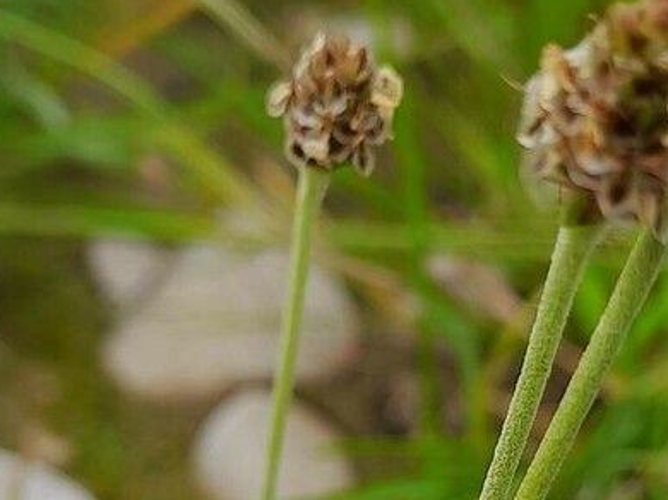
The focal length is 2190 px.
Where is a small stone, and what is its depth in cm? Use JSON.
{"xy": [226, 326], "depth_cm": 36.3}
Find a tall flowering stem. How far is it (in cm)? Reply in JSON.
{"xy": [648, 175], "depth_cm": 14.0}
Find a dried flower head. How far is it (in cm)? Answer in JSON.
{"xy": [631, 110], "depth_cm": 13.9}
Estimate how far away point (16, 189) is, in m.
0.391
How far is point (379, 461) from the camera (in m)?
0.350
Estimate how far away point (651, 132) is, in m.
0.140
